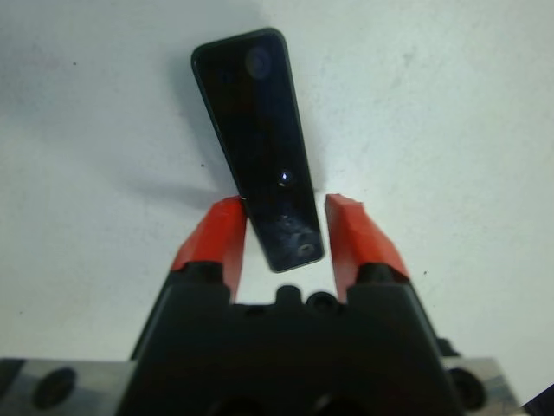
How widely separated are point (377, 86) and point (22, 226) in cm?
14.6

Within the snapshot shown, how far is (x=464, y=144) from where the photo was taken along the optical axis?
0.365 ft

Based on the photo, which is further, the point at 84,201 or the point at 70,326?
the point at 70,326

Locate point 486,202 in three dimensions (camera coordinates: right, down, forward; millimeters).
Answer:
(103, -11, 131)

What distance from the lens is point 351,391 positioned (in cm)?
4.3

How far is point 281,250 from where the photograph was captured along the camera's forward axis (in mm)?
117

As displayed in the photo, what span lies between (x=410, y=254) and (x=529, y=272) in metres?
0.10

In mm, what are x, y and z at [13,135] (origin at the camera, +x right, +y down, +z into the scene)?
(-90, -29, 83)

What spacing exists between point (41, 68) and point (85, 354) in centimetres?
14.7

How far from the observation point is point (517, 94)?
0.337 ft

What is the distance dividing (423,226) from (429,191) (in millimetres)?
21

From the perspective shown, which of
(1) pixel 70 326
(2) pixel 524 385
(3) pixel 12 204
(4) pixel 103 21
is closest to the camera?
(4) pixel 103 21

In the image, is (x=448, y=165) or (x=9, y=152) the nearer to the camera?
(x=9, y=152)

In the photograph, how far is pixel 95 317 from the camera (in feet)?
0.43

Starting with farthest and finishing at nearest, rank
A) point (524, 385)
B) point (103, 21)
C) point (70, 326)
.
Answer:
point (524, 385) → point (70, 326) → point (103, 21)

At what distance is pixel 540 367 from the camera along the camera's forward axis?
0.28 metres

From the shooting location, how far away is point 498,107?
10.4 centimetres

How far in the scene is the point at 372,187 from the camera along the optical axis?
11.6 centimetres

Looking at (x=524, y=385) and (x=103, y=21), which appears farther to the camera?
(x=524, y=385)

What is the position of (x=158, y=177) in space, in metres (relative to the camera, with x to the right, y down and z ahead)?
(-0.048, -0.018, 0.098)

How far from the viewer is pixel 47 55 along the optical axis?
0.07 metres

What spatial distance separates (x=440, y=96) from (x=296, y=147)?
0.06 meters

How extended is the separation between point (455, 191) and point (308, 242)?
76mm
